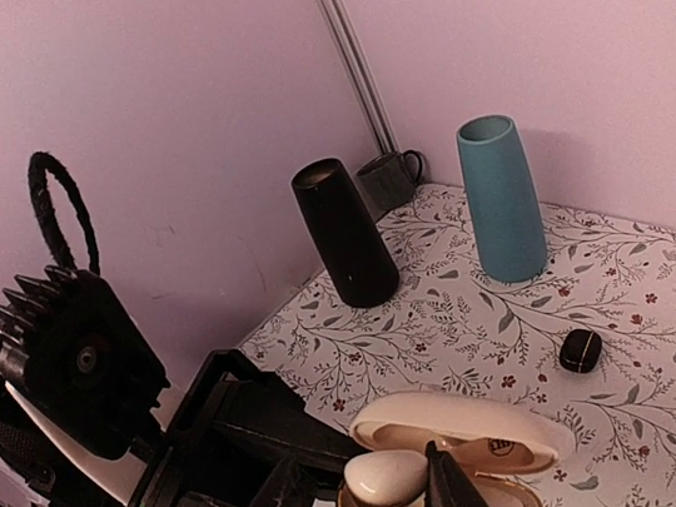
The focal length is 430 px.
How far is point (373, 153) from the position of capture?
85.4 cm

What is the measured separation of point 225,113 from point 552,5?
19.91 inches

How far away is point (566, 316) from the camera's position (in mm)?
468

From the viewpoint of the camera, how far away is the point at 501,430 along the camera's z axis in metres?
0.087

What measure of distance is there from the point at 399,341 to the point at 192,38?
54.2 centimetres

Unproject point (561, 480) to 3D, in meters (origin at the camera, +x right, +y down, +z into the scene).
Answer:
(0.208, 0.215, 0.325)

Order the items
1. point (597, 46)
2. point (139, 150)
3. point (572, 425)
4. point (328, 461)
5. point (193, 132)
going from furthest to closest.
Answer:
point (193, 132)
point (139, 150)
point (597, 46)
point (572, 425)
point (328, 461)

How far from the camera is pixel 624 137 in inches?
18.36

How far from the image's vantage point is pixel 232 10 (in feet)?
1.969

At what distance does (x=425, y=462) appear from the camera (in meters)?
0.091

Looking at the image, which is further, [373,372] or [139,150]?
[139,150]

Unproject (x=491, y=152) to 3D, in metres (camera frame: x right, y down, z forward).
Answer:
(0.167, -0.111, 0.437)

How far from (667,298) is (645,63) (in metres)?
0.288

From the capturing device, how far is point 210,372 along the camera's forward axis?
16.3 centimetres

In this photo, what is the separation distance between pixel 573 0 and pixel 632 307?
38.3 cm

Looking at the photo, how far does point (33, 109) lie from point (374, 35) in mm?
564

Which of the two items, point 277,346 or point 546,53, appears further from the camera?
point 277,346

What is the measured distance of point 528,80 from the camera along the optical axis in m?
0.528

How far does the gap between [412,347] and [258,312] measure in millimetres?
332

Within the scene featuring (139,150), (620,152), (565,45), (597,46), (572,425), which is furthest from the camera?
(139,150)

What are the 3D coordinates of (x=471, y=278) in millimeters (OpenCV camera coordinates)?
(190, 36, 588)

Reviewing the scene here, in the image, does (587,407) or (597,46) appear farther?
(597,46)

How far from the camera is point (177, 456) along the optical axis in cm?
13.1
